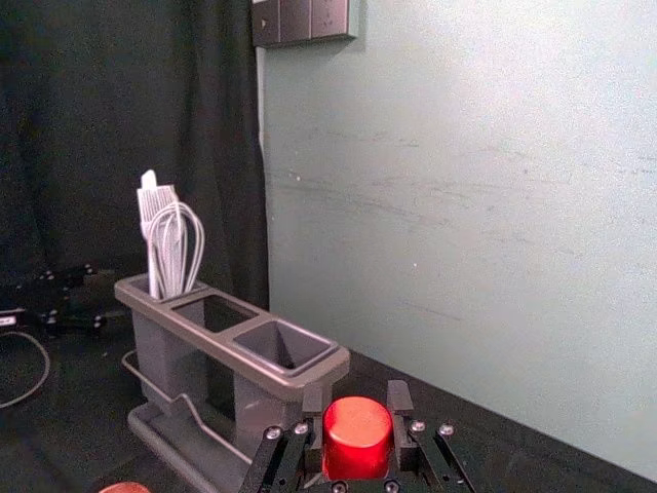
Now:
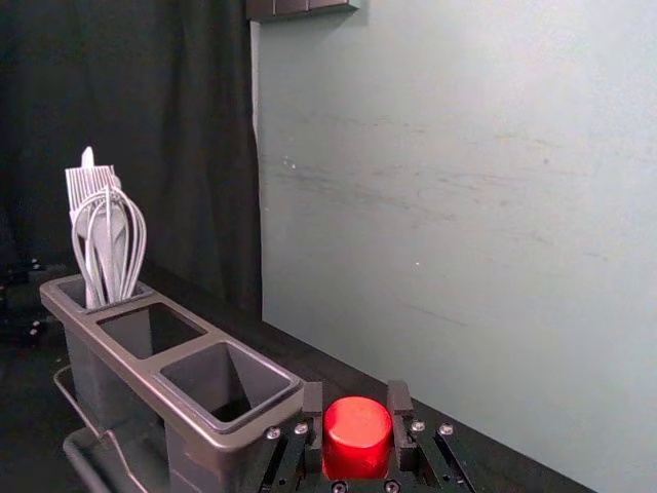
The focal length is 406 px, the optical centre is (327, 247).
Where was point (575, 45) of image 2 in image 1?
[546, 72]
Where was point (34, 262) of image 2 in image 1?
[87, 267]
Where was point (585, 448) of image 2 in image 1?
[569, 425]
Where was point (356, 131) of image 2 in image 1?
[357, 146]
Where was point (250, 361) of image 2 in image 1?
[297, 333]
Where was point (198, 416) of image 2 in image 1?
[269, 367]
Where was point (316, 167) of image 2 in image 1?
[320, 179]
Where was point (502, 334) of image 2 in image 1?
[493, 325]
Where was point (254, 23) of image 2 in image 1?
[259, 49]
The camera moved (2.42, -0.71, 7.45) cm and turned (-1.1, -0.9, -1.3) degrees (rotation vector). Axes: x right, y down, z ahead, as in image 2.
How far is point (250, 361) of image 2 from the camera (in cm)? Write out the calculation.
Match in image 1: (297, 333)
Lens distortion: small
With the camera's turn undone = (297, 333) rotated by (1.1, 0.9, 1.3) degrees = (302, 324)
Disparity in x = 302 − 250 = 52 px
Pixels from centre = 302 − 327 = -25 px
Depth = (focal length × move right − pixels from centre × move ahead) ÷ disparity = (406 × 2.42 − (-25) × 7.45) ÷ 52 = (982.52 − (-186.25)) ÷ 52 = 1168.77 ÷ 52 = 22.5 cm
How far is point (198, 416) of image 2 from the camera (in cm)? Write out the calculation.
Match in image 1: (269, 367)
Lens distortion: small
With the camera's turn undone = (269, 367) rotated by (1.1, 0.9, 1.3) degrees = (273, 357)
Disparity in x = 273 − 198 = 75 px
Pixels from centre = 273 − 327 = -54 px
Depth = (focal length × move right − pixels from centre × move ahead) ÷ disparity = (406 × 2.42 − (-54) × 7.45) ÷ 75 = (982.52 − (-402.3)) ÷ 75 = 1384.82 ÷ 75 = 18.5 cm
